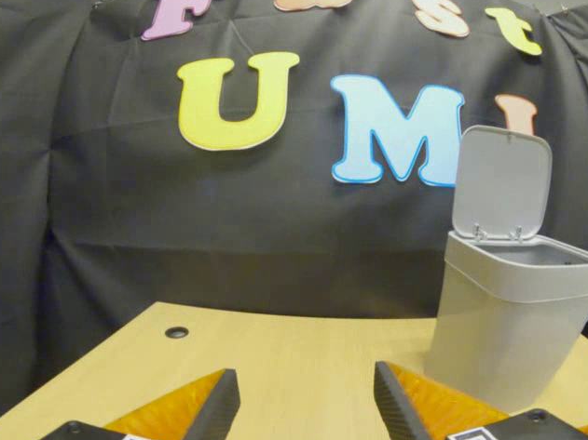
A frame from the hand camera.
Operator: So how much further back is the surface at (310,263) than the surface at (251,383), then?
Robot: 26.7 cm.
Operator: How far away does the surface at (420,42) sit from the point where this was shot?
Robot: 61.7 cm.
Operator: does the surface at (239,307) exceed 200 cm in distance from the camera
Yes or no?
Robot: No.
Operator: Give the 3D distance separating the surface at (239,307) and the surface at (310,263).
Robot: 24.7 cm.
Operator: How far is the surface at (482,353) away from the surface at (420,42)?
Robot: 81.7 cm.
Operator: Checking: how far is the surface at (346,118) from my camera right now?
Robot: 67.2 cm.
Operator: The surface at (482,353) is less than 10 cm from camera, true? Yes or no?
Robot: No.
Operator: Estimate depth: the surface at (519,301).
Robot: 25.9 cm.
